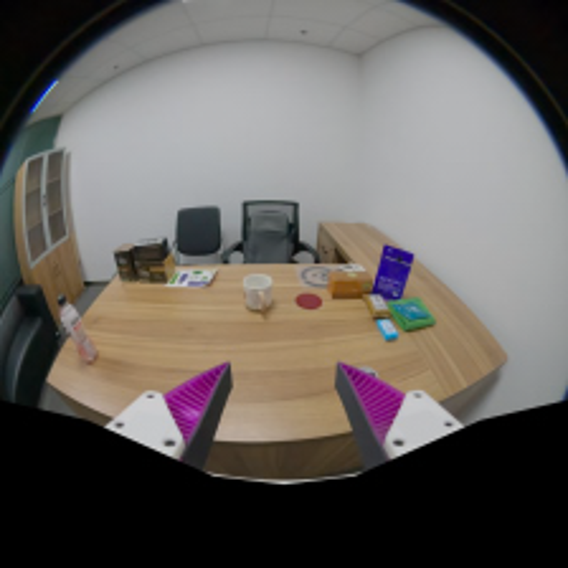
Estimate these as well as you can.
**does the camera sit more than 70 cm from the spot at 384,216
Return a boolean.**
True

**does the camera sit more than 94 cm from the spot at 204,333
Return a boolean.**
False

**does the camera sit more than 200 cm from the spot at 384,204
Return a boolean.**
False

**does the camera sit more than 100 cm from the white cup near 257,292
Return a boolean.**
False

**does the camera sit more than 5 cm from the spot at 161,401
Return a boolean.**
True

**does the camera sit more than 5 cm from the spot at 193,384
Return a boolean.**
True

